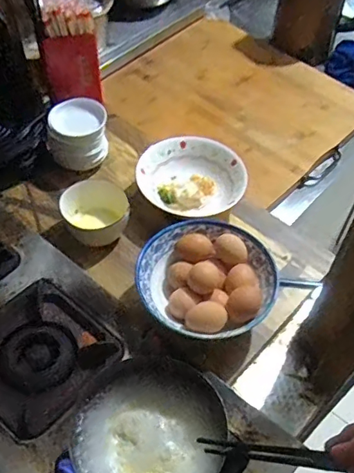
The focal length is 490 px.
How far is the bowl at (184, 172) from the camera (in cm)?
80.3
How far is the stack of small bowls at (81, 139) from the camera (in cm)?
81.4
